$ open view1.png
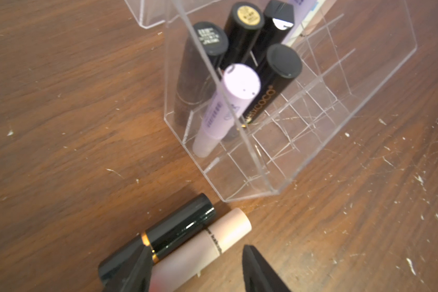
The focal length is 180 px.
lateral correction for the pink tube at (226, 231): right
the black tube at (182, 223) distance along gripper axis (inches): 1
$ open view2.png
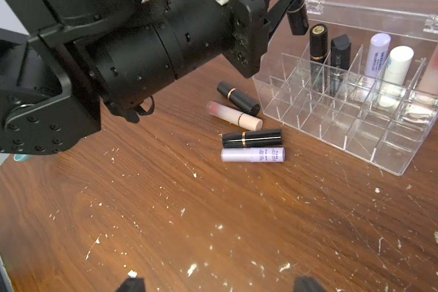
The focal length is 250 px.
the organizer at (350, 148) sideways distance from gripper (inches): right: 6
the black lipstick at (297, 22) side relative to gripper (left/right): right
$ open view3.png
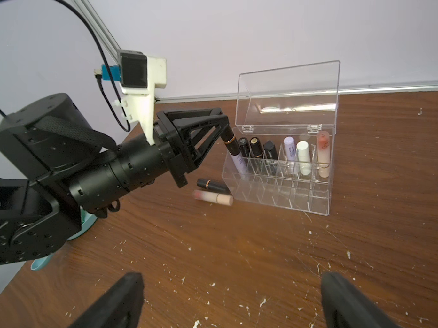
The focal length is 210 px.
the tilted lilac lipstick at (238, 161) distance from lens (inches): 16
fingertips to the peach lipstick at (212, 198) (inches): 14
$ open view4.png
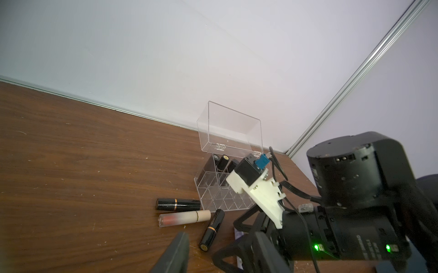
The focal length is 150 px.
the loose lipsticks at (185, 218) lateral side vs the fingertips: left
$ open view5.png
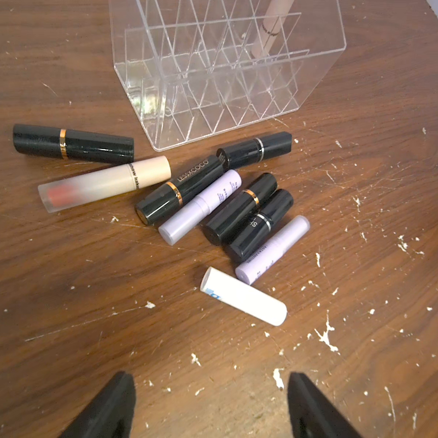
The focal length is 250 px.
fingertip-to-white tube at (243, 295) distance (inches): 4
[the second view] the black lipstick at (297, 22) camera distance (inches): 11
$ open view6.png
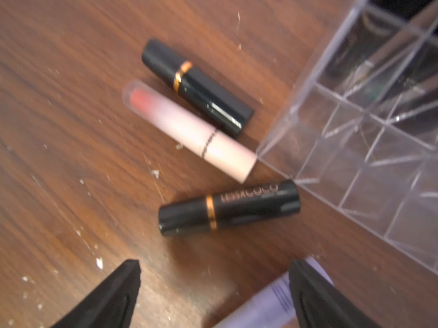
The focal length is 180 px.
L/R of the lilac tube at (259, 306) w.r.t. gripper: right
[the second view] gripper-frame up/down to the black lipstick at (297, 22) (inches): up: 3
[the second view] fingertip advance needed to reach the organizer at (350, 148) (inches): 8
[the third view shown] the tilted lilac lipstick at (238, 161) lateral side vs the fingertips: right
